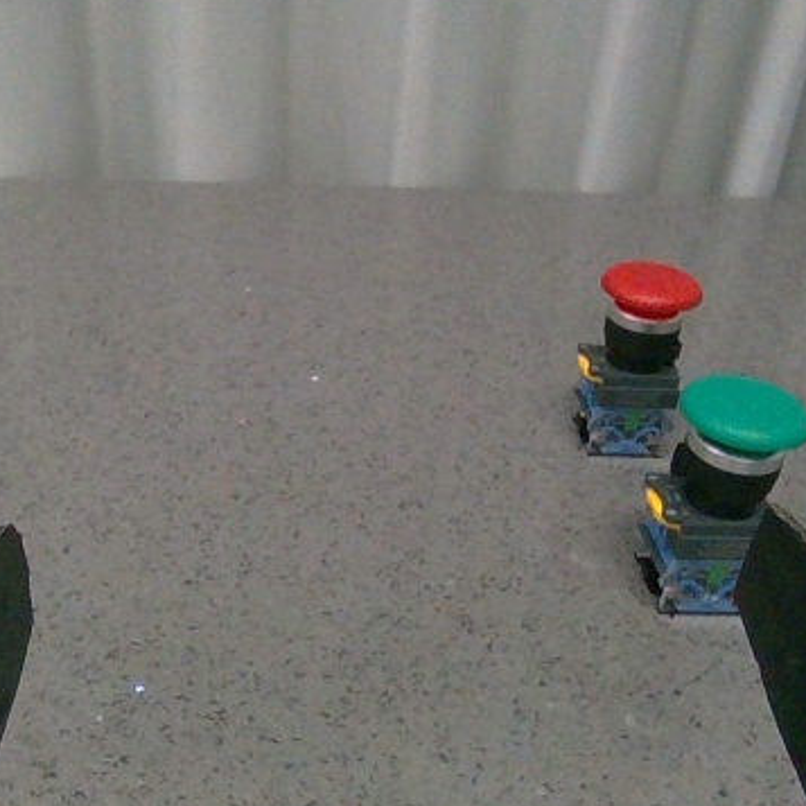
Say the depth of the red-capped button at (x=646, y=290).
0.350 meters

how far to the green-capped button at (x=743, y=414) from the fingertips
0.212 meters

How big is the sideways gap from the hand to the red-capped button at (x=646, y=290), and which way?
right: 0.130 meters

